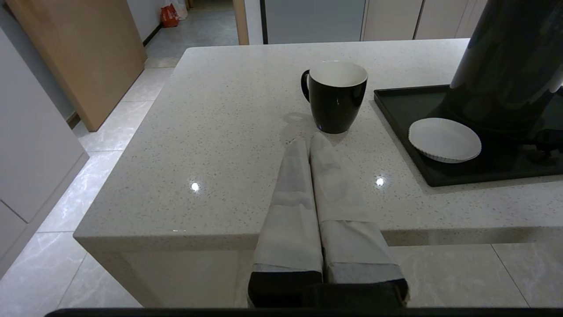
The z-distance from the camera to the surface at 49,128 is 55.8 inches.
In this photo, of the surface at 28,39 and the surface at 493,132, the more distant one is the surface at 28,39.
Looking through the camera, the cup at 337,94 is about 16.3 inches away.
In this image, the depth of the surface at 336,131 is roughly 18.8 inches.
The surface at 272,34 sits 72.1 inches from the camera.
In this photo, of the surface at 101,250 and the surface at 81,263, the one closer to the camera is the surface at 101,250.
